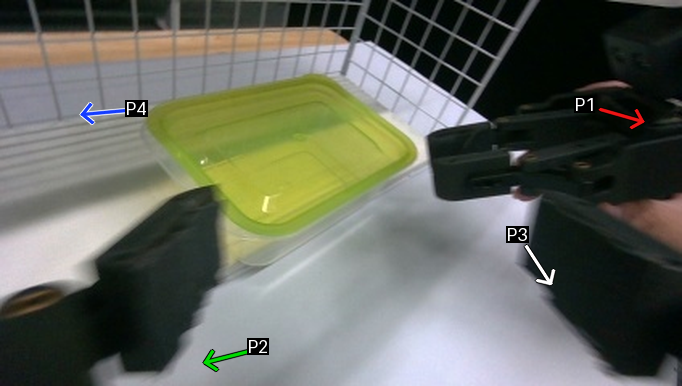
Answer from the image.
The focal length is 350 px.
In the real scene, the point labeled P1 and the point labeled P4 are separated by 13.1 inches, point to point.
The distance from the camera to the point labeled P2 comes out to 6.7 inches.
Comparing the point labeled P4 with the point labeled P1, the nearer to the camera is the point labeled P1.
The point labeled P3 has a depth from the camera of 3.1 inches.
